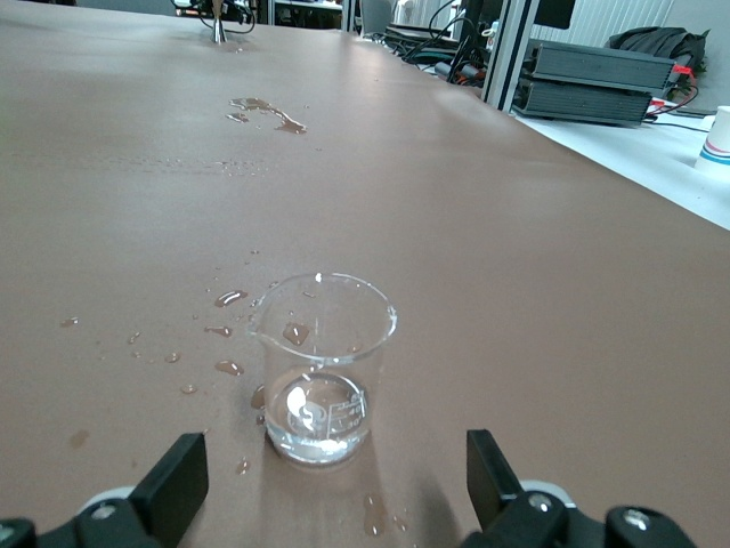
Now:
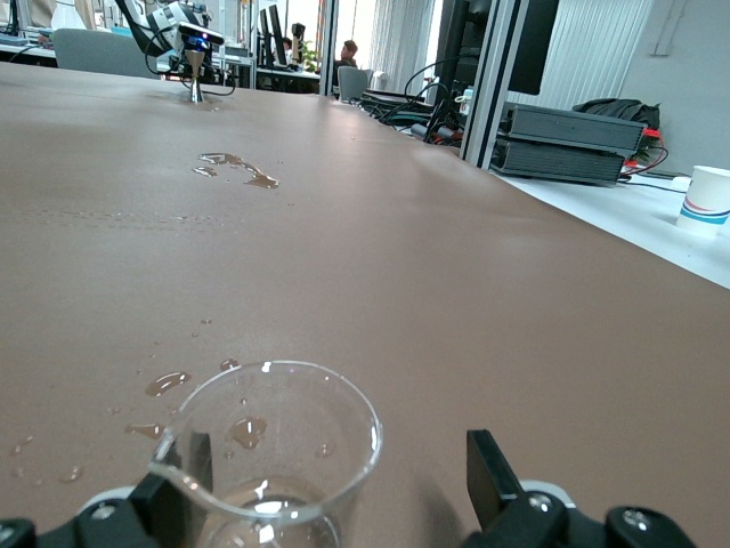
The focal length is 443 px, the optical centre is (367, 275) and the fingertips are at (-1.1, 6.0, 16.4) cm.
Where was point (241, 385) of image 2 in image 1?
[296, 289]
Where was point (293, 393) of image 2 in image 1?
[333, 296]
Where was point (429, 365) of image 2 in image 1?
[440, 290]
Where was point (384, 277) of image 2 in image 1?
[404, 217]
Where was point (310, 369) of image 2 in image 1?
[346, 279]
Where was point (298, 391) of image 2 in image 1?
[337, 295]
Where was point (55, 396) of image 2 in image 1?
[148, 306]
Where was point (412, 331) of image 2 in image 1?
[427, 263]
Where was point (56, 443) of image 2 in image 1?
[157, 337]
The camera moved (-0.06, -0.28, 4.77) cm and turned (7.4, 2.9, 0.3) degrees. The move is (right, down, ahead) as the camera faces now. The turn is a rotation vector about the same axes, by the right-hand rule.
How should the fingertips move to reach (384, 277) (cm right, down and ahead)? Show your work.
Same point in image 1: (404, 217)
Lens distortion: small
With the camera's turn undone = (404, 217) rotated by (-7.4, -2.9, -0.3) degrees = (381, 275)
Shift in x = 381 - 384 = -3 px, too small to triangulate
Depth by eye ≈ 32.9 cm
Right of the camera = (x - centre x) * depth / focal length = (384 - 367) * 32.9 / 443 = 1.3 cm
Down from the camera = (y - centre y) * depth / focal length = (277 - 275) * 32.9 / 443 = 0.1 cm
From the fingertips = (right, down, depth) - fingertips = (1.3, 0.1, 32.9) - (-1.1, 6.0, 16.4) = (2.4, -5.9, 16.5) cm
If I closed now, would that point be between the fingertips? no
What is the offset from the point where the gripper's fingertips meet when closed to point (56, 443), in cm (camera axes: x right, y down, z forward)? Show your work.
Same point in image 1: (157, 337)
Lens distortion: small
With the camera's turn undone = (157, 337) rotated by (-7.4, -2.9, -0.3) degrees = (123, 400)
Shift in x = 123 - 56 = 67 px
Pixels from centre = 123 - 367 = -244 px
Depth = (focal length * move right - pixels from centre * move ahead) / shift = (443 * (-0.06) - (-244) * 4.77) / 67 = (-26.58 - (-1163.88)) / 67 = 1137.3 / 67 = 17.0 cm
Right of the camera ≈ -12.1 cm
Down from the camera ≈ 6.5 cm
From the fingertips = (right, down, depth) - fingertips = (-12.1, 6.5, 17.0) - (-1.1, 6.0, 16.4) = (-11.0, 0.5, 0.6) cm
If I closed now, would that point be between the fingertips? no
